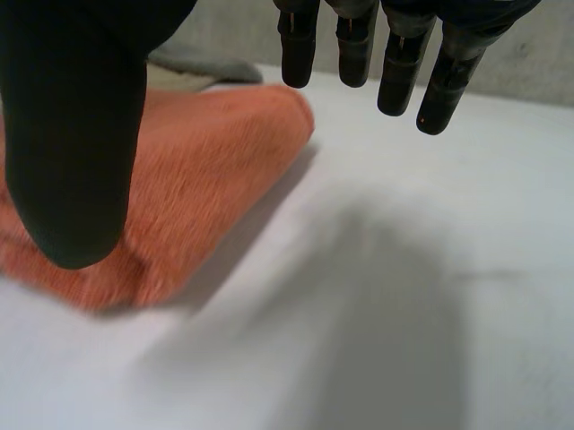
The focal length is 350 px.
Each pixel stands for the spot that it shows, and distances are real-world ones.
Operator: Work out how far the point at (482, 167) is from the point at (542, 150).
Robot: ~4.0 in
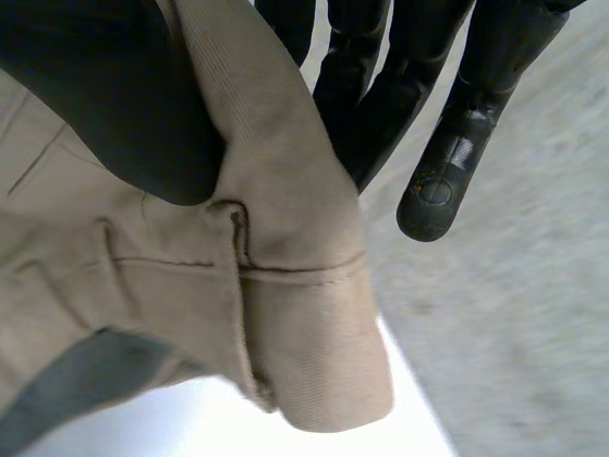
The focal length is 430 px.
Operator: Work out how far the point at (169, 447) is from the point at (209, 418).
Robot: ~1.8 in
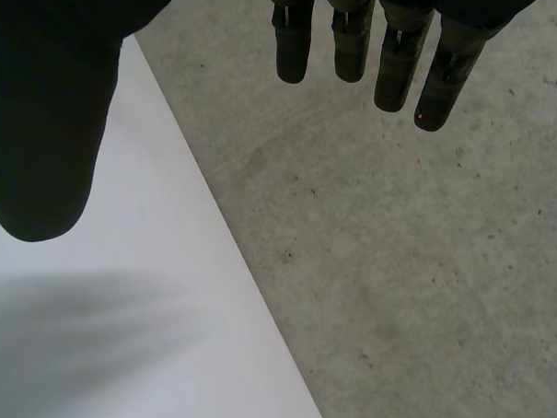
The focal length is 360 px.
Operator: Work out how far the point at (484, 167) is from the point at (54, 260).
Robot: ~22.9 in
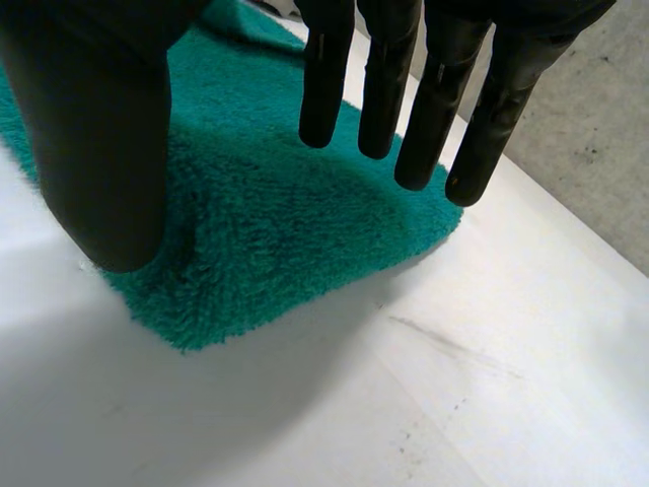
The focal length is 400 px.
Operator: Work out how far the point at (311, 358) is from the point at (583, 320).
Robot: ~9.8 in
